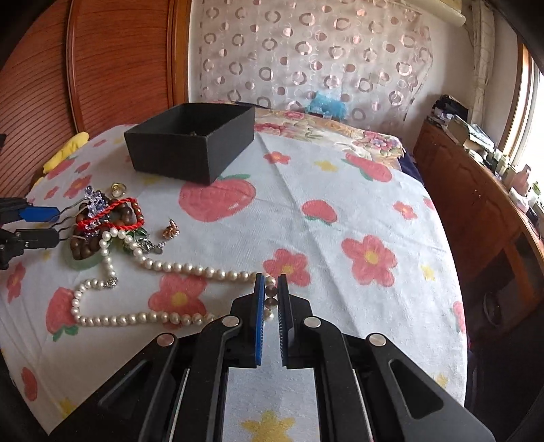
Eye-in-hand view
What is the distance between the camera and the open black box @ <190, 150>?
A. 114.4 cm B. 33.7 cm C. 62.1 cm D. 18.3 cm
D.

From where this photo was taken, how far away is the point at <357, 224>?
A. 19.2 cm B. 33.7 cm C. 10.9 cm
A.

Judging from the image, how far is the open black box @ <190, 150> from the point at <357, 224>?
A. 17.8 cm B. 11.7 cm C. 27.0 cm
A.

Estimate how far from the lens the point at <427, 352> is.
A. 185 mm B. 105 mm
B.

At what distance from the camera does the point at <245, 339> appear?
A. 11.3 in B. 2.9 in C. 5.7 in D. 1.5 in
B.

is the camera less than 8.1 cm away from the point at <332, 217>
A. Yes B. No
B.

